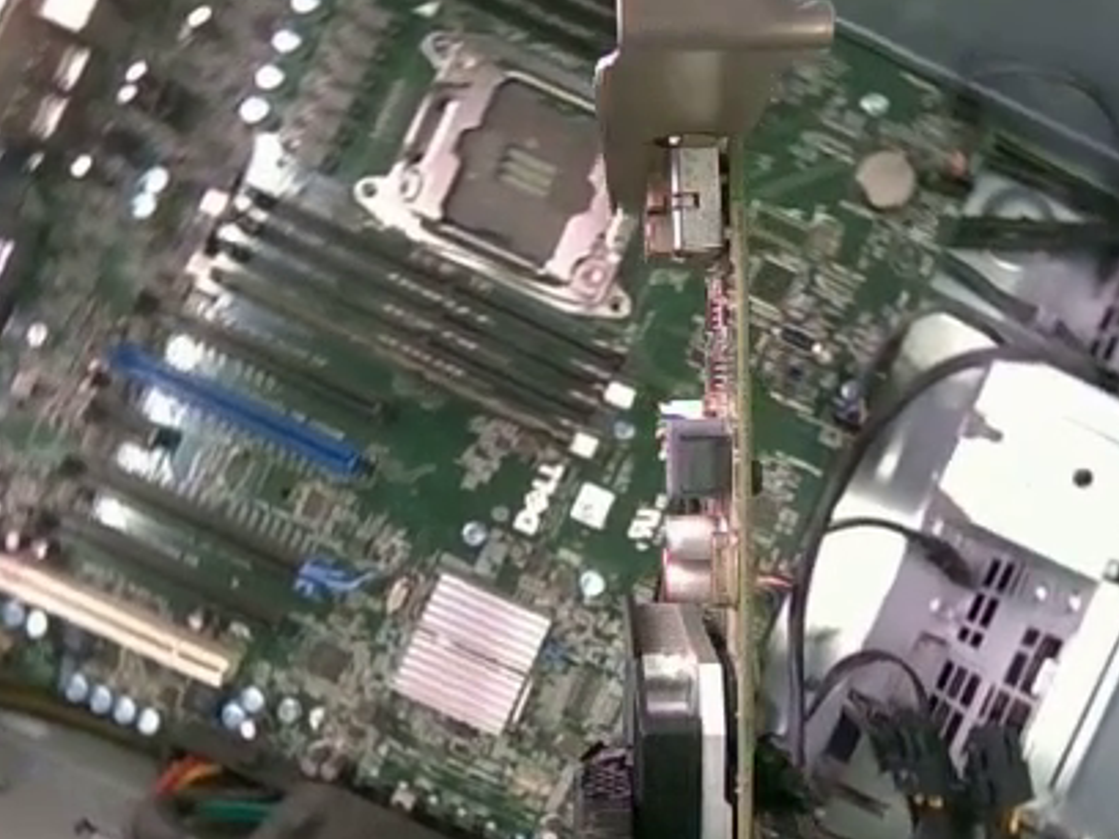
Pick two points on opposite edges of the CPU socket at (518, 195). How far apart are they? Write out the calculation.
Physical span ≈ 7.2 cm
Opposite edges: (481, 274), (572, 83)
Span in the image = √((572 - 481)² + (274 - 83)²) = 212 px
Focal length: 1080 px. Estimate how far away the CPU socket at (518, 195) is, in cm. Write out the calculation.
Depth = focal length · physical span / span in the image = 1080 · 7.2 / 212 = 36.7 cm
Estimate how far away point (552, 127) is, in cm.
37.2
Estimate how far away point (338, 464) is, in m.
0.36
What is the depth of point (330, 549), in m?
0.37
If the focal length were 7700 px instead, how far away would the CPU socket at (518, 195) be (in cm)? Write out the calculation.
Depth = focal length · physical span / span in the image = 7700 · 7.2 / 212 = 261.5 cm
